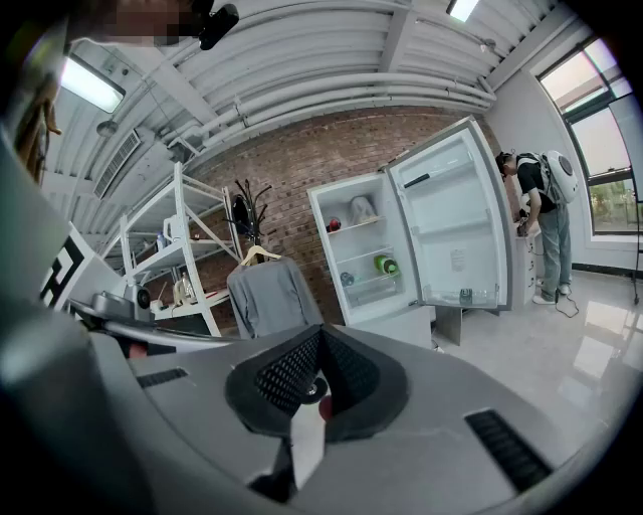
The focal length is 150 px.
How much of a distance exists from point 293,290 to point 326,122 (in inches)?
65.90

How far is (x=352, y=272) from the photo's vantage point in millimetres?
1256

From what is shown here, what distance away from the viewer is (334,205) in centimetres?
113.9

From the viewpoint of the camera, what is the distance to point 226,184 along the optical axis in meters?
1.379

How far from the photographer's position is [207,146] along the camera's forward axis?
3.740 feet

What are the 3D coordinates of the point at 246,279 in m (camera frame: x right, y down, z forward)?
(-0.461, 0.159, 0.862)

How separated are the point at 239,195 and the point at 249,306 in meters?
0.775

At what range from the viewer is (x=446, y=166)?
483 mm

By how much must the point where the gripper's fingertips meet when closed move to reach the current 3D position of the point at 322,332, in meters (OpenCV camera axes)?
(0.007, 0.004, -0.004)

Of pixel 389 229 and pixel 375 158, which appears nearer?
pixel 389 229

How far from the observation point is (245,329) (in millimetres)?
833

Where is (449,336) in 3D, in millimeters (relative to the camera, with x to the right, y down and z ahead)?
(1168, 769, 1058)

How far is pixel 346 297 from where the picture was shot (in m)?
0.970

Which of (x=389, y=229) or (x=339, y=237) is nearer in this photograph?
(x=389, y=229)

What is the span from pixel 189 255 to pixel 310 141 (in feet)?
4.790

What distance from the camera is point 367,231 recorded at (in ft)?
4.050

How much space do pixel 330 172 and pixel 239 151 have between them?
103.1 centimetres

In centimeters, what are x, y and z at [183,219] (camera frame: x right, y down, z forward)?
(-85.8, -20.4, 73.6)

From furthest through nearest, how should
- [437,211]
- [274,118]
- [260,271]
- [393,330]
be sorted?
[274,118]
[260,271]
[393,330]
[437,211]

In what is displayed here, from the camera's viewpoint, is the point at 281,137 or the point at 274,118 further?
the point at 281,137

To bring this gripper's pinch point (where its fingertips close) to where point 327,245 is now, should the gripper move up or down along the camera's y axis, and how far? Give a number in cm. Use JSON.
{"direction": "up", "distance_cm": 9.1}

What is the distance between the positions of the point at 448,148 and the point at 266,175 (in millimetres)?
1454

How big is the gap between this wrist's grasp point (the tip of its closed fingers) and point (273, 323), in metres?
0.909

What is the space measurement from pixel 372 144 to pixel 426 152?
3.369ft

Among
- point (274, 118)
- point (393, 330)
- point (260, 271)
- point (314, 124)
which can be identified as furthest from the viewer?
point (314, 124)

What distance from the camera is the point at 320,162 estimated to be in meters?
1.347

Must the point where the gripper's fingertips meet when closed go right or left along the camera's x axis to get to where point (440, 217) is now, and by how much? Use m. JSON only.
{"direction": "right", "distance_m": 0.535}
